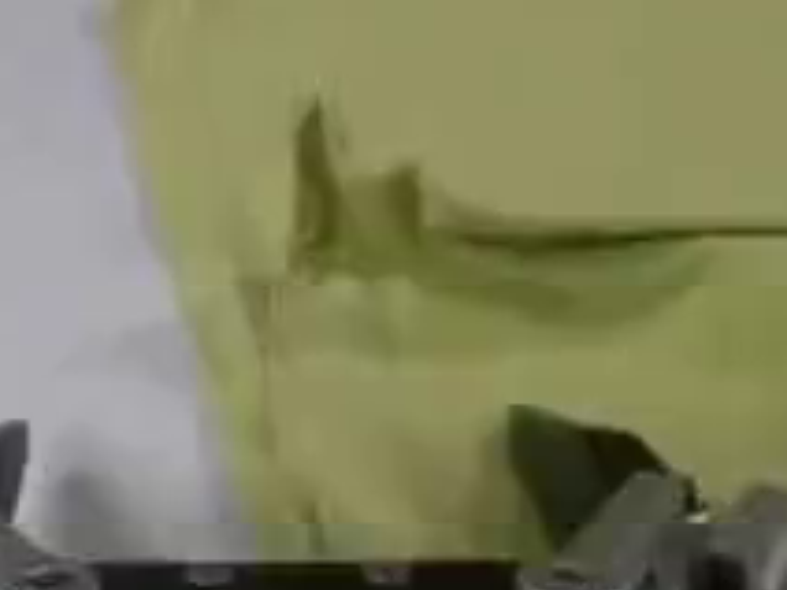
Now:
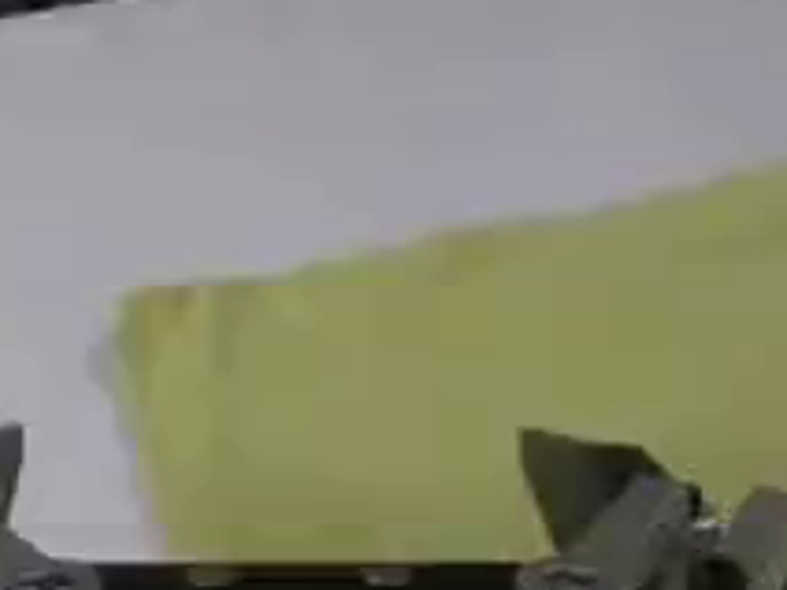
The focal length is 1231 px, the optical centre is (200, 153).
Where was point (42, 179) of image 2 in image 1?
out of view
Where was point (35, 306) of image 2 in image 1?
out of view
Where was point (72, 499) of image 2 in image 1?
out of view
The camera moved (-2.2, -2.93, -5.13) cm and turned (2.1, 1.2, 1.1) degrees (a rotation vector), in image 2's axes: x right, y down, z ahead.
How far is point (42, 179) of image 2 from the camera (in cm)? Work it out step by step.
Same point in image 1: out of view, so can't triangulate
Depth ≈ 48.4 cm
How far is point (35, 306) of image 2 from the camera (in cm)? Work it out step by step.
Same point in image 1: out of view, so can't triangulate
Depth ≈ 40.9 cm
